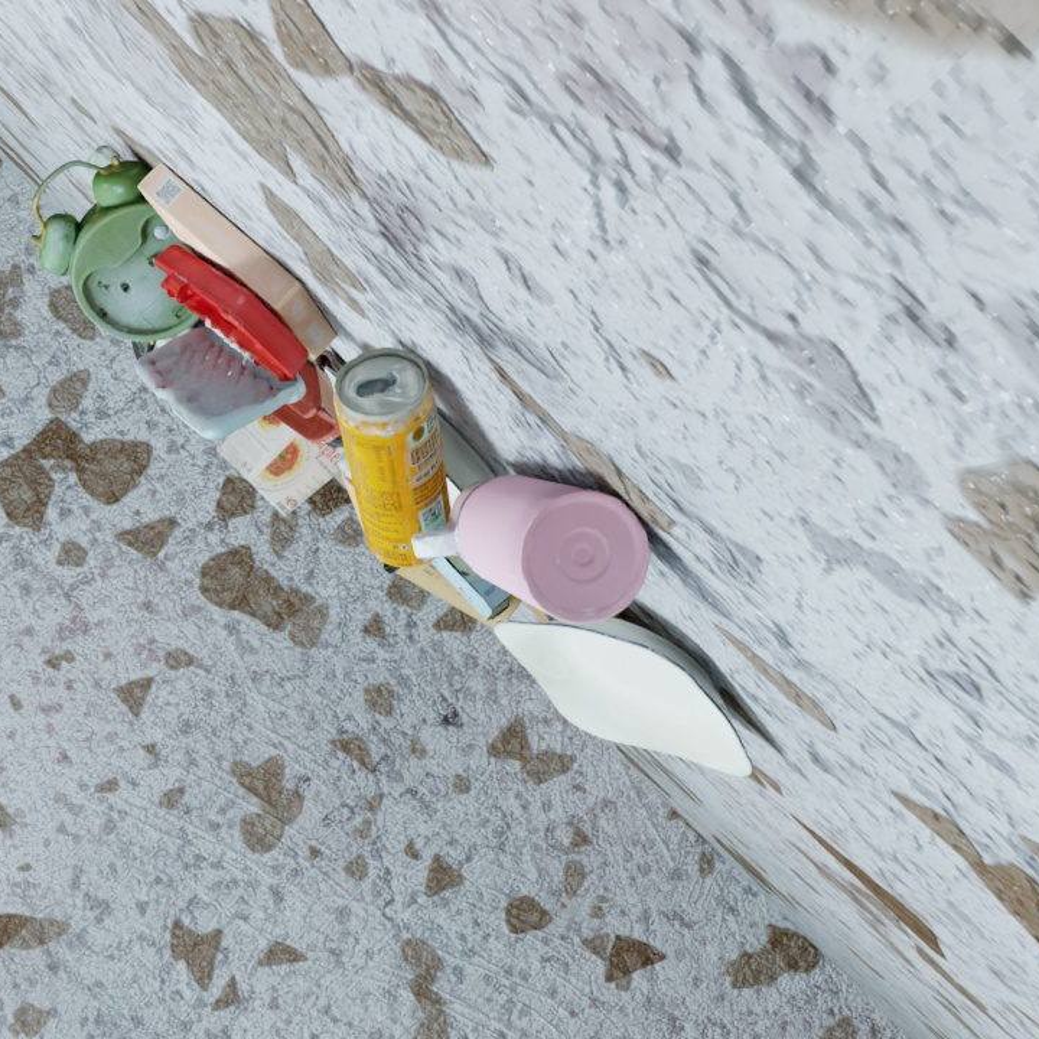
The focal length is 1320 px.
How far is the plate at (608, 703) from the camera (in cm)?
90.6
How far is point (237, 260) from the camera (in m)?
0.932
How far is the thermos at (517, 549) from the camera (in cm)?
72.4
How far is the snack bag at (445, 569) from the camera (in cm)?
112.6
